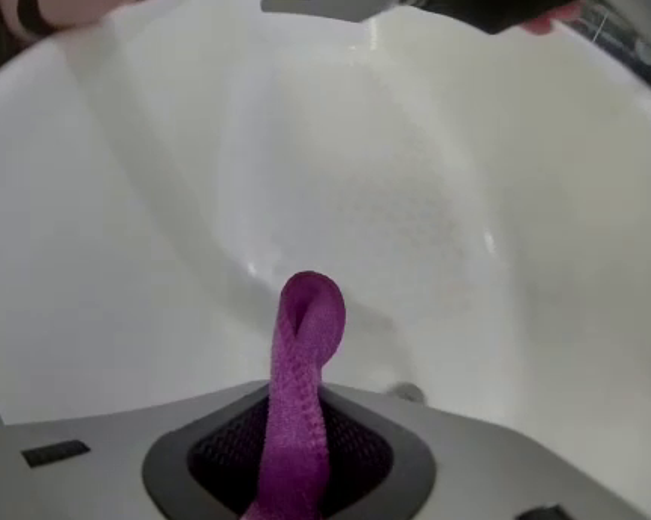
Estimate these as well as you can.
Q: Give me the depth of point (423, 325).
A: 32.1 cm.
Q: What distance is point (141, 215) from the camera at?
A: 27.7 cm.
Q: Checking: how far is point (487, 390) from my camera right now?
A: 27.2 cm.
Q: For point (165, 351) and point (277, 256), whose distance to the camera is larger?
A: Point (277, 256).
